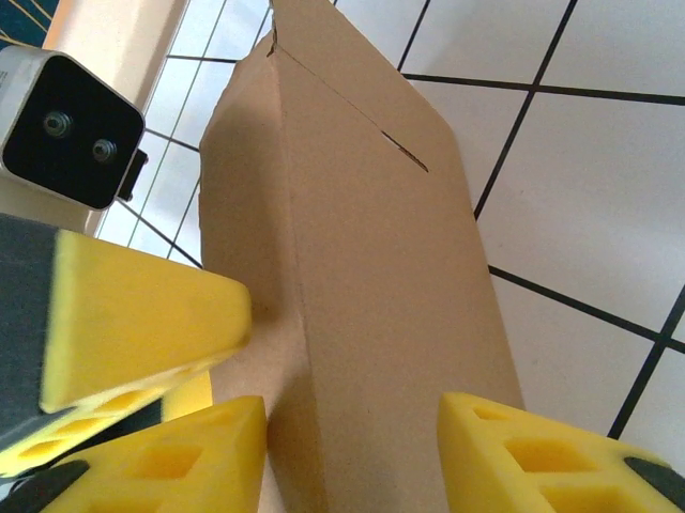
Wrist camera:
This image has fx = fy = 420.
Pixel 185,58 and pixel 325,397: distance, in cm? Answer in JSON.
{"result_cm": 54.5}
Pixel 283,182 and pixel 196,160: distance, in cm? Answer in JSON.
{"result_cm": 37.8}
Pixel 20,81 and pixel 103,273: distance, in cm? Answer in JSON.
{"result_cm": 9.3}
Depth reading at pixel 185,58, in cm? Answer in JSON.
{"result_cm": 51.9}
ok so pixel 325,397 and pixel 196,160, which one is further away from the camera in this shot
Answer in JSON.
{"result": "pixel 196,160"}
